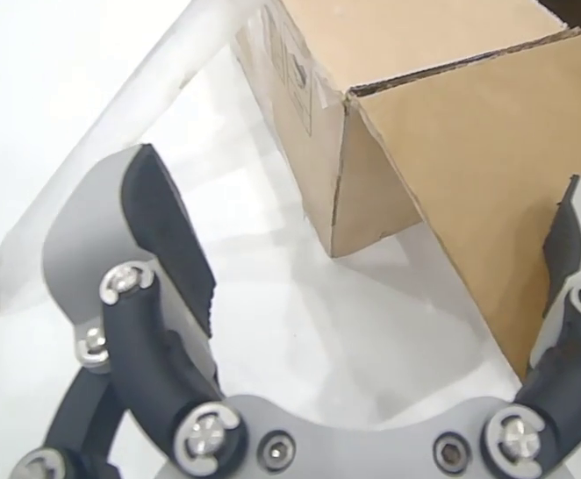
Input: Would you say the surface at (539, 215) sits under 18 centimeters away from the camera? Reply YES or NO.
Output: YES.
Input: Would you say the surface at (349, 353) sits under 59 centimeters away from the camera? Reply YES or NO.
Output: YES.
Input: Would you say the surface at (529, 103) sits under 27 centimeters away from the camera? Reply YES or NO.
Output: YES.
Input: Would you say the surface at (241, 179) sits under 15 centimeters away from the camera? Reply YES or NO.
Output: NO.
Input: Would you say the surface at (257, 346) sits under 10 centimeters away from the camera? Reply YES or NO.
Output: NO.
